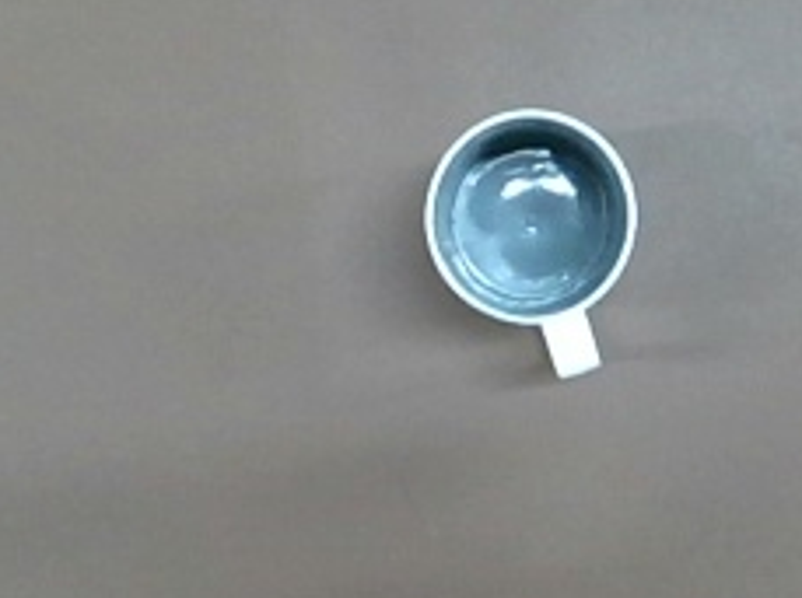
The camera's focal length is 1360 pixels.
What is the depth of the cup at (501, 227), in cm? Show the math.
Real size ≈ 8.8 cm
Edges: (427, 205), (625, 264)
Apparent size = √((625 - 427)² + (264 - 205)²) = 207 px
Distance from the camera = focal length × real size / apparent size = 1360 × 8.8 / 207 = 57.8 cm
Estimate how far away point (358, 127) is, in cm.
61.4
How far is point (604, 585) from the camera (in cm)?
64.1
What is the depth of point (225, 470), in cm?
63.8
